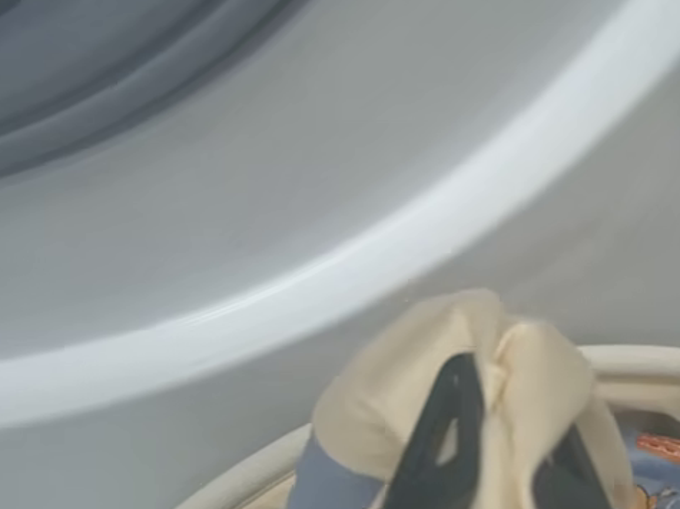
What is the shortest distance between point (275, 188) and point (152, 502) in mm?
154

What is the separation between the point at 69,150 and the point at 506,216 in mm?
110

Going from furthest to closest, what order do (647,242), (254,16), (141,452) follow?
1. (141,452)
2. (647,242)
3. (254,16)

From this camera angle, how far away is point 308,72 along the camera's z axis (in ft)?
0.572

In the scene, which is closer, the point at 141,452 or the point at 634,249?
the point at 634,249

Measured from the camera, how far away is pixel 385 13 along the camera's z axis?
0.536 ft

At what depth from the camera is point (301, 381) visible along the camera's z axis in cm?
23.8

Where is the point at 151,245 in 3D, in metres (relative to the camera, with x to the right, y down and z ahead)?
(-0.051, -0.002, 0.215)

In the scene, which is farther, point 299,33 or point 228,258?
point 228,258

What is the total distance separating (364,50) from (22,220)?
3.99 inches

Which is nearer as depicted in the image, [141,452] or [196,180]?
[196,180]

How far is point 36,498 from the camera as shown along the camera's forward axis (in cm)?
28.0

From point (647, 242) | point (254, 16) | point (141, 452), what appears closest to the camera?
point (254, 16)

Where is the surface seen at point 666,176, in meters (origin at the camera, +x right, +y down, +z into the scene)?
(0.089, -0.022, 0.181)

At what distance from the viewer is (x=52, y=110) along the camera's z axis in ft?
0.609

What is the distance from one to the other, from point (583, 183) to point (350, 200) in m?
0.066

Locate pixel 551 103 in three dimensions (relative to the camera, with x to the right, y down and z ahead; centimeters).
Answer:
(5.5, -4.0, 18.0)

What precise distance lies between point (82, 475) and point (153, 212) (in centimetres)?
11.7

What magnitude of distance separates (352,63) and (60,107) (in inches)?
2.70

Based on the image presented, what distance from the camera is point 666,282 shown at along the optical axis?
0.725 ft

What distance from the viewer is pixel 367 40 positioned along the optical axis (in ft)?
0.552

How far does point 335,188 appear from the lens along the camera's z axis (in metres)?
0.203

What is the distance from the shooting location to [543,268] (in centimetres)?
21.0
